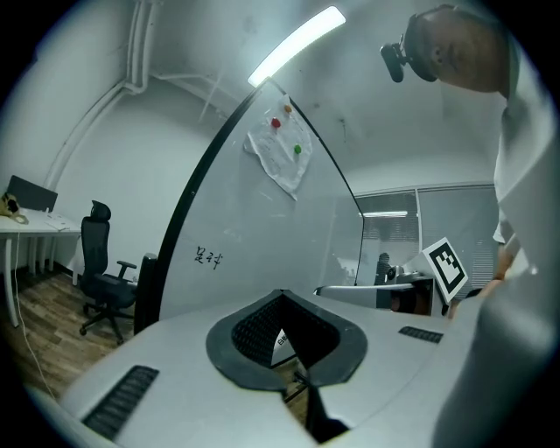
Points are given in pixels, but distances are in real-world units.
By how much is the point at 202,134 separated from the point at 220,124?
0.385 metres

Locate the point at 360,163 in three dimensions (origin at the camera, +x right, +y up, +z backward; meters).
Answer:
(1.334, 1.043, -1.884)

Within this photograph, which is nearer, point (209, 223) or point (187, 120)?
point (209, 223)

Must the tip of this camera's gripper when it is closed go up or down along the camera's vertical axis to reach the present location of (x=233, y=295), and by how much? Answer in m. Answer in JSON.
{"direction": "down", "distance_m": 0.088}

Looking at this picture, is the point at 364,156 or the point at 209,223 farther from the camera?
the point at 364,156

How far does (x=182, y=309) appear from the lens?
173mm

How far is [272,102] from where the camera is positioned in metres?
0.300

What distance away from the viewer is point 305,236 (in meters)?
0.414

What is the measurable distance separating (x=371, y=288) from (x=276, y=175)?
0.299 metres

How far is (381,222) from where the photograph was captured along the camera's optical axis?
147.7cm

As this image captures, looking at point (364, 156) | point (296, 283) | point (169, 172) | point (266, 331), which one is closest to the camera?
point (266, 331)

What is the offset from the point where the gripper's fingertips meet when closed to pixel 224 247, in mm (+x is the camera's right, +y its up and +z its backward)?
(-110, 14, -122)

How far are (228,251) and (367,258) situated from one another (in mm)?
1770

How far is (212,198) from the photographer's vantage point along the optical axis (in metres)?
0.214

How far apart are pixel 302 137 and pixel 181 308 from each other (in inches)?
21.74

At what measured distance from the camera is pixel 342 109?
5.300 feet

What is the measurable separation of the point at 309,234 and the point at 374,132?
270.2 cm

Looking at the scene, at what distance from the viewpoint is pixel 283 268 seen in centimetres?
34.5

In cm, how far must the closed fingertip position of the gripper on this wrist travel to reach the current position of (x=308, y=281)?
36.6

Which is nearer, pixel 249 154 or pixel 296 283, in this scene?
pixel 249 154

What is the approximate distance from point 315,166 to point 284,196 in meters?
0.214

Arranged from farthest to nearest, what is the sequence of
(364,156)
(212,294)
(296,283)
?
(364,156) > (296,283) > (212,294)

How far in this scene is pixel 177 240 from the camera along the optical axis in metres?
0.175

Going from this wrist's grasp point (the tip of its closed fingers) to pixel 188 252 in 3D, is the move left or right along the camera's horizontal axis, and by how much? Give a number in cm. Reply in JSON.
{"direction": "left", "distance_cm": 15.5}

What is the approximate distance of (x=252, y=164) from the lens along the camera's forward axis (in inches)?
10.59

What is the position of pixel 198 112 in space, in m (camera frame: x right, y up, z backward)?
(-1.361, 1.898, -1.595)

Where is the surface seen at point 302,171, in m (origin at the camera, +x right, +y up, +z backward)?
(0.071, 0.172, -0.393)
